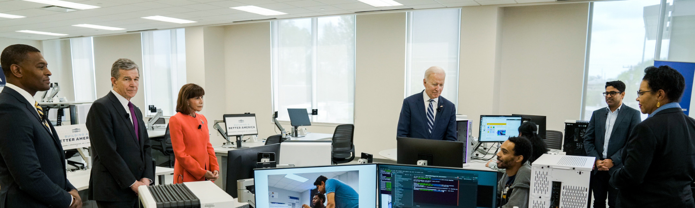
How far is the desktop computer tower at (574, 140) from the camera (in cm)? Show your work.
Endpoints: (576, 120), (576, 155)
True span ≈ 36.0 cm
Span in pixels = 155 - 120 = 35 px
Focal length ≈ 390 px
Distance = focal length * true span / span in pixels = 390 * 36.0 / 35 = 401.1 cm
